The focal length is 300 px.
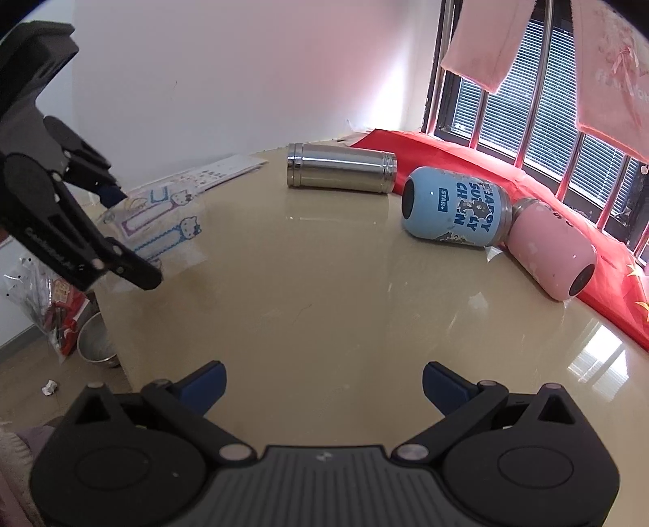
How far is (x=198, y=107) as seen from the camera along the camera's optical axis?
0.400 metres

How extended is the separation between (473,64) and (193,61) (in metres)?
0.565

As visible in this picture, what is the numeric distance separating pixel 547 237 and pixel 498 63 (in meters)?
0.478

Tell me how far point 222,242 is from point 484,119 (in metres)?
0.737

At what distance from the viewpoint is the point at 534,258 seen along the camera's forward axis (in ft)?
0.901

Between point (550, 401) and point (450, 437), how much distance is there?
4.0cm

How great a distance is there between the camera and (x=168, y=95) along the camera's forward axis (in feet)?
1.141

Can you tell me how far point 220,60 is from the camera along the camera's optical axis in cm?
36.8

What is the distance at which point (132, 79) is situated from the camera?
11.31 inches

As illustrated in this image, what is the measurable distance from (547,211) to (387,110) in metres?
0.660

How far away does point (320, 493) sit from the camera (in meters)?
0.045

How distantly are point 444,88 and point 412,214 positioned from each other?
649mm

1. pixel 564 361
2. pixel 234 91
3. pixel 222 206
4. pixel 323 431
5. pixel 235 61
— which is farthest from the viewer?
pixel 234 91

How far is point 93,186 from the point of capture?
0.173 m

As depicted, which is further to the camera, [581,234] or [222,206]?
[222,206]

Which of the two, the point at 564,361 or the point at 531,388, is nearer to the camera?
the point at 531,388

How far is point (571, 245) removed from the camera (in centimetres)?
23.5

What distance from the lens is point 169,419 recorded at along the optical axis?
0.210ft

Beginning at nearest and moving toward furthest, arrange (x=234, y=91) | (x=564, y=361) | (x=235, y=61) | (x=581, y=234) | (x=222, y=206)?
(x=564, y=361)
(x=581, y=234)
(x=222, y=206)
(x=235, y=61)
(x=234, y=91)

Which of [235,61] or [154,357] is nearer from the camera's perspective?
[154,357]

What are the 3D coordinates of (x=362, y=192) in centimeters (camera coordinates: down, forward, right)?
(-14.8, 41.5, 5.3)

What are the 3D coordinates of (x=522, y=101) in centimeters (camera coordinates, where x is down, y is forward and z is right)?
(-47.7, 50.8, 48.5)

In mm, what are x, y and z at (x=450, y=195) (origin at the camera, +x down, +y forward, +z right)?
(-101, 276, 126)
